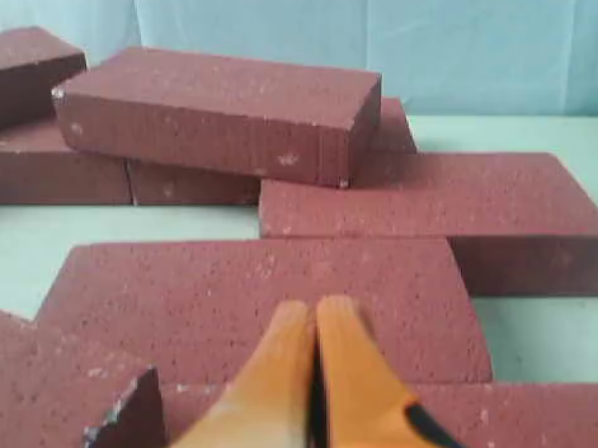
[request] I'd like the distance from the camera to the point at (419, 20). In millimetres, please. No need to be exact.
[reply] 644 millimeters
[request] Which object has the greater depth, the point at (137, 5) or the point at (99, 245)?
[reply] the point at (137, 5)
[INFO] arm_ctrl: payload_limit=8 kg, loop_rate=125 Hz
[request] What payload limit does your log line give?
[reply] The log line gives a payload limit of 8 kg.
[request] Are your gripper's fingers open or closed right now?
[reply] Closed, or nearly so
[request] is the point at (106, 93) more distant from the lens than the point at (217, 442)
[reply] yes
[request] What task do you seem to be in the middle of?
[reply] I seem to be picking up or stacking reddish bricks on a pale surface.
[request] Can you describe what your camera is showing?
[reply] Several reddish-brown bricks lie on a pale surface, some stacked on others, with a light blue backdrop behind and orange-yellow gripper fingers in front.
[request] Need depth of the flat brick at (172, 296) from the camera. In millimetres, please. No need to be exact.
[reply] 359 millimeters
